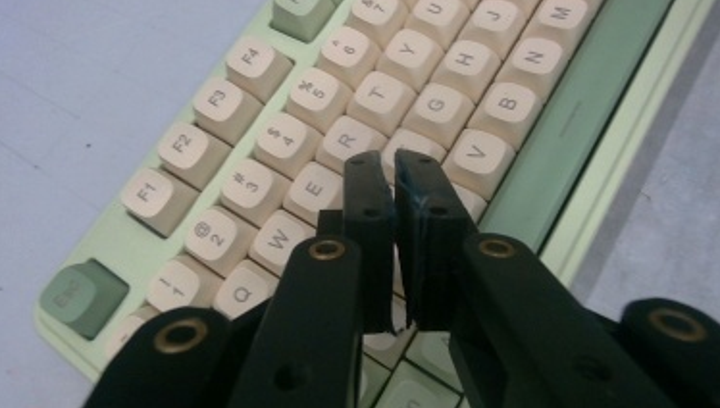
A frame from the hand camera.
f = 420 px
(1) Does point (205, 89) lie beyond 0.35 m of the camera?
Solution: Nope.
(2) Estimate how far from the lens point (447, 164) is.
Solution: 0.125 m.
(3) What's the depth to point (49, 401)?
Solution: 0.156 m.
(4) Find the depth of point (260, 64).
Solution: 0.144 m.
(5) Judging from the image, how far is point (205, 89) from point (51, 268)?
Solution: 0.110 m.
